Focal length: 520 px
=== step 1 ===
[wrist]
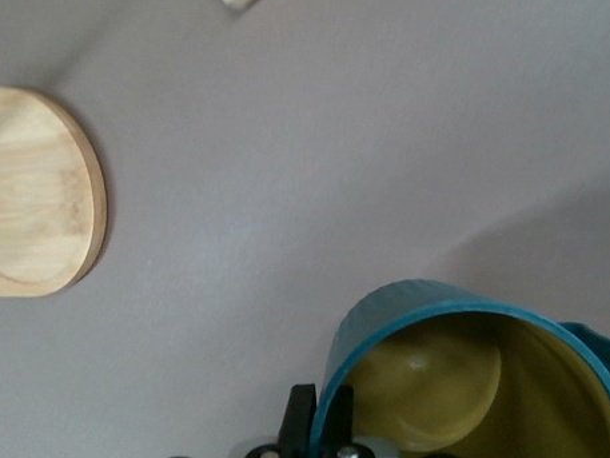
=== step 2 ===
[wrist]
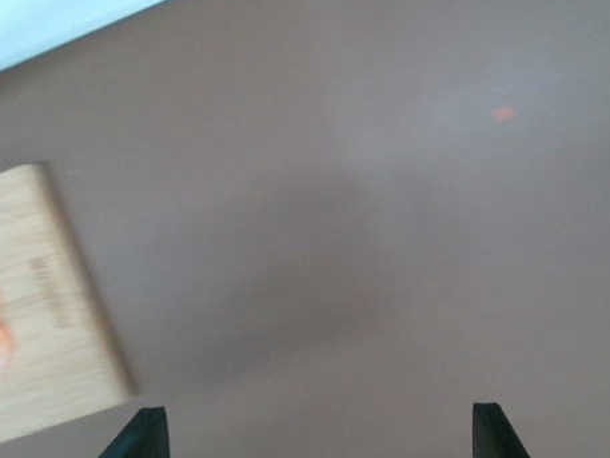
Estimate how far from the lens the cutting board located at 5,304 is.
~51.7cm

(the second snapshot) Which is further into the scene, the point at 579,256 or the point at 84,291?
The point at 84,291

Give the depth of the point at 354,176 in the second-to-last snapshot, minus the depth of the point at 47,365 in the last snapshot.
-24.1cm

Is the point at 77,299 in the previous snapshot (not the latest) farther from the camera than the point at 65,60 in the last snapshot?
Nope

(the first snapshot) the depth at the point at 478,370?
~20.5cm

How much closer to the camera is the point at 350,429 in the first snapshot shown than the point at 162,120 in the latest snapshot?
34.9cm

